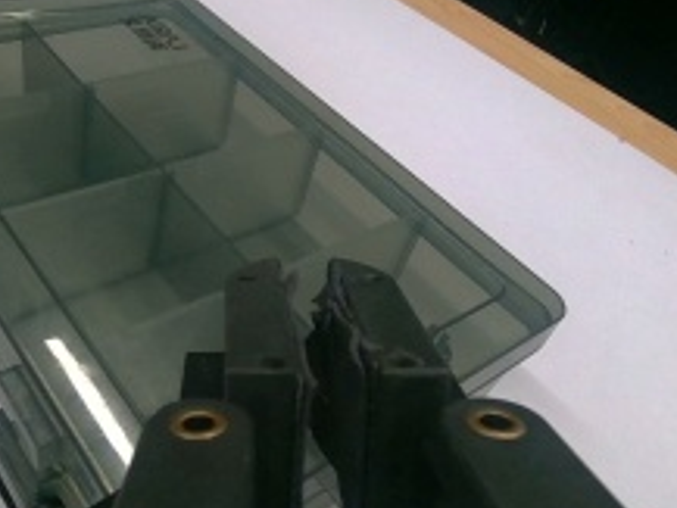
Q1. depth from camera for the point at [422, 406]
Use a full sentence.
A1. Seen from the camera, the point at [422, 406] lies at a depth of 7.8 cm.

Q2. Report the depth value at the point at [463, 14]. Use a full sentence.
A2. Relative to the camera, the point at [463, 14] sits at a depth of 51.4 cm.

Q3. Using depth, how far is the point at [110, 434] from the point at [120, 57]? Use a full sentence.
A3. The straight-line distance between the point at [110, 434] and the point at [120, 57] is 16.4 cm.

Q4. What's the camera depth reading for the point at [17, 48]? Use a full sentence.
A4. Judging by eye, the point at [17, 48] is 22.4 cm from the camera.

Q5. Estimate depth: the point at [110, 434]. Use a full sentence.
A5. The point at [110, 434] lies at roughly 10.8 cm from the camera.

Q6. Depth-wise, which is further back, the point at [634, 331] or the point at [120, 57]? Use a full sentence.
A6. When the point at [634, 331] and the point at [120, 57] are compared by camera distance, the farther is the point at [634, 331].

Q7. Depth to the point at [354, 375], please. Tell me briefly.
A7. The point at [354, 375] is at a depth of 8.2 cm.

